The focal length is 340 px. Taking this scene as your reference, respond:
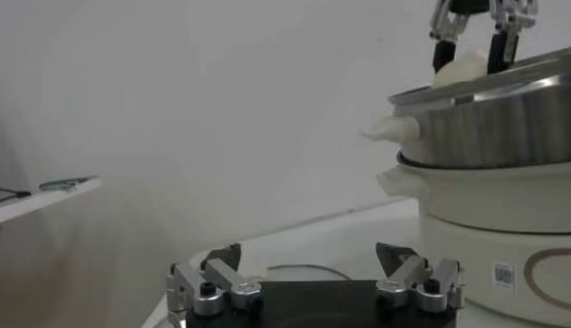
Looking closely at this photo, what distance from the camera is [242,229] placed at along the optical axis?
732 millimetres

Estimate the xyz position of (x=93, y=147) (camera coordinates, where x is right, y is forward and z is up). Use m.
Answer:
(-0.407, 0.721, 0.035)

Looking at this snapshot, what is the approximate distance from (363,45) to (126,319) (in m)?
0.796

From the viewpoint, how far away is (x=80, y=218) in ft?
2.446

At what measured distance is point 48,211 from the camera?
74.6 cm

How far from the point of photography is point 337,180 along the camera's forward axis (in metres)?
0.707

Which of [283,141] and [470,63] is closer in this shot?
[470,63]

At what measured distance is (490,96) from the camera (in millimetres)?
257

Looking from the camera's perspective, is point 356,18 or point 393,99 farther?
point 356,18

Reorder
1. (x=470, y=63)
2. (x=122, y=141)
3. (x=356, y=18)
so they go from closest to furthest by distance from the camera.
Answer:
1. (x=470, y=63)
2. (x=356, y=18)
3. (x=122, y=141)

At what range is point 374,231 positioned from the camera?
1.903 feet

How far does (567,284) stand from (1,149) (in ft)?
3.152

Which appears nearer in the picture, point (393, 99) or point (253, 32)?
point (393, 99)

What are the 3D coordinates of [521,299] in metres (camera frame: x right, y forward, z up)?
(0.189, 0.264, -0.109)

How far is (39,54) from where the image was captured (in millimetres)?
698

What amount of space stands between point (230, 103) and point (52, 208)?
46.2cm

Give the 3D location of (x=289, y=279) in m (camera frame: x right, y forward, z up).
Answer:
(0.005, 0.487, -0.167)

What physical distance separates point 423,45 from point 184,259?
0.669 meters

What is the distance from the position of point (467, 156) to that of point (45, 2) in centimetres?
81.0

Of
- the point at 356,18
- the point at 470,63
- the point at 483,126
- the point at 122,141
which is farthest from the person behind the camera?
the point at 122,141

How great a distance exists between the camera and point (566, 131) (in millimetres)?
233

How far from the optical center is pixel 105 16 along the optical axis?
680 millimetres

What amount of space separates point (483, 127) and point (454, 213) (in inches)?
3.31
